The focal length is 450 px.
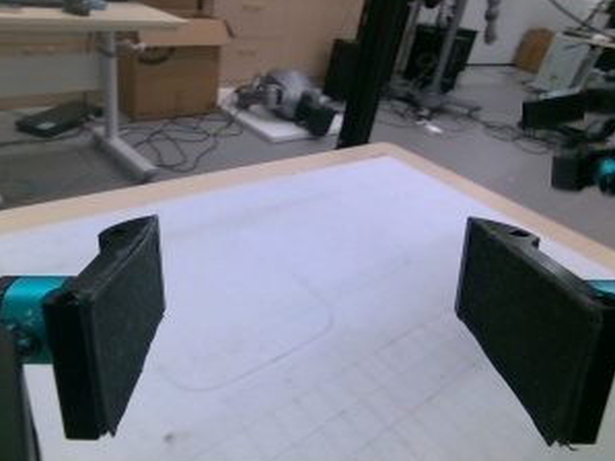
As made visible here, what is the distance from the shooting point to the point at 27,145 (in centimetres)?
188.9

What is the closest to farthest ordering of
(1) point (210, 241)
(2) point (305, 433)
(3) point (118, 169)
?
(2) point (305, 433)
(1) point (210, 241)
(3) point (118, 169)

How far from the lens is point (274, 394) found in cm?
28.9

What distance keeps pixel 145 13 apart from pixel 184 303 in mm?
1491

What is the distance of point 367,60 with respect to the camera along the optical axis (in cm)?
143.5

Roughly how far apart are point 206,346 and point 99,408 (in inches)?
9.80

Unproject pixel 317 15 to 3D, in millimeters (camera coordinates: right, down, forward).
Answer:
(67, -1501, 3107)

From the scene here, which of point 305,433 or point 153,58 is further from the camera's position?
point 153,58

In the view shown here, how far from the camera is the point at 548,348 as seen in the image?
78 millimetres

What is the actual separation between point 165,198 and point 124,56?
6.696 ft

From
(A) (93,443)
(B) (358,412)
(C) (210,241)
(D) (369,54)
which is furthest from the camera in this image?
(D) (369,54)

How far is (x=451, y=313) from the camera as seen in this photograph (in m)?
0.40

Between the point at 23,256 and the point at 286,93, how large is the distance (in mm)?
2316

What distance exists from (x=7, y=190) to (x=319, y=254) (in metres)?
1.59

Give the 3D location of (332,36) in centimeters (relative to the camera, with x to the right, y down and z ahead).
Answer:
(17.5, -142.6, 327.6)

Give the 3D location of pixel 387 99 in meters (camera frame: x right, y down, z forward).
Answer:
(0.625, -1.033, 3.581)

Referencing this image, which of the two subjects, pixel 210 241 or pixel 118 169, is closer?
pixel 210 241

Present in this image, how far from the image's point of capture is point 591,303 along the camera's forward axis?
0.230 ft

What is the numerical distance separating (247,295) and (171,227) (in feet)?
0.39

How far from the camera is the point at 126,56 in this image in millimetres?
2158

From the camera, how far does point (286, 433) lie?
268 mm

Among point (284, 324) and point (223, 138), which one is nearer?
point (284, 324)

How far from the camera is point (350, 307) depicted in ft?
1.24
